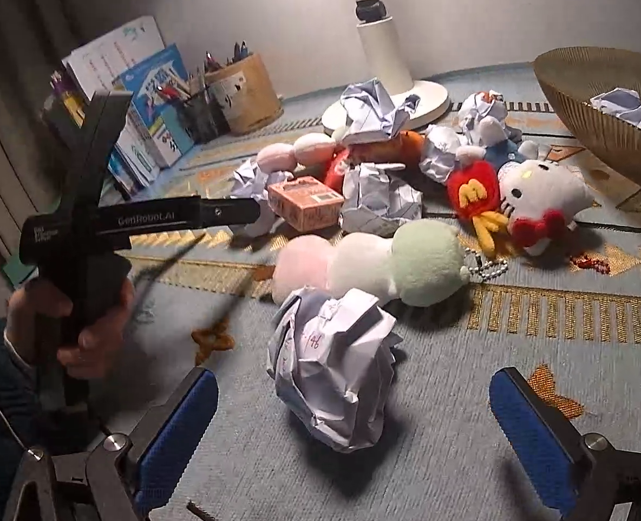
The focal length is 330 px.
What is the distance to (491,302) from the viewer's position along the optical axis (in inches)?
6.75

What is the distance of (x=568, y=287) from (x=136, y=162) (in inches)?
24.87

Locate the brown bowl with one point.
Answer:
[634, 152]

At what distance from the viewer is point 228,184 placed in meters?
0.416

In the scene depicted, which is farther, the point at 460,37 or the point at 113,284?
the point at 460,37

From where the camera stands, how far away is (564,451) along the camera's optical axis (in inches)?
2.12

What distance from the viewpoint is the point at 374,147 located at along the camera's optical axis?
248 mm

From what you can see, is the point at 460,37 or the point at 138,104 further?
the point at 138,104

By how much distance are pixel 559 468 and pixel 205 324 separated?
0.803ft

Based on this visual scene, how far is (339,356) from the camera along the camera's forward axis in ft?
0.395

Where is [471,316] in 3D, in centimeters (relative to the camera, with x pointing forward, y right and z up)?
(17.1, 8.4, -3.1)

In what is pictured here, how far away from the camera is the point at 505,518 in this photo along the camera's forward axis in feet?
0.309

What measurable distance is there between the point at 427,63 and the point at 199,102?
0.374 metres

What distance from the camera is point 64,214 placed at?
0.153 m

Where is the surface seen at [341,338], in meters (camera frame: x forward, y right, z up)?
(0.122, 0.008, -0.029)

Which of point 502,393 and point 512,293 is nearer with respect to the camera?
point 502,393

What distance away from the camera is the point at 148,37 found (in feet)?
1.546

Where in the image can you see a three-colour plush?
(374, 260)

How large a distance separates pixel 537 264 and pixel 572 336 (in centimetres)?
5.4

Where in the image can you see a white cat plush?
[542,201]
